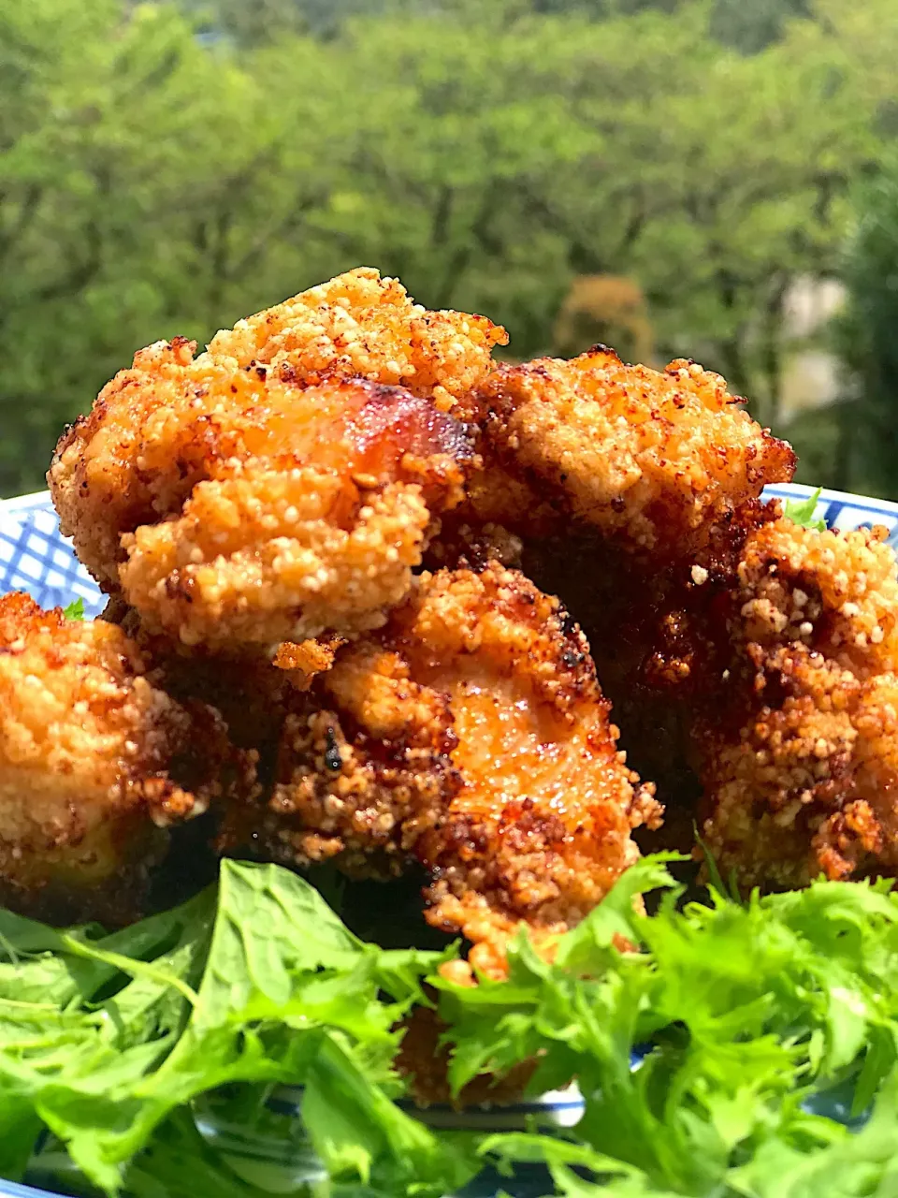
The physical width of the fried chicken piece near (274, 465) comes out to 0.05 m.
